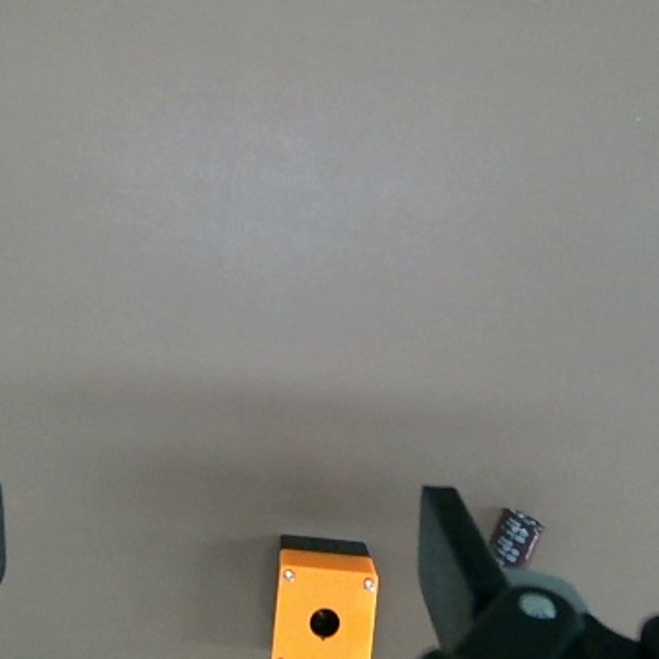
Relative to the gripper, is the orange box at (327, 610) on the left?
no
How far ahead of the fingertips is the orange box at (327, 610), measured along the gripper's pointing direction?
33.4 centimetres
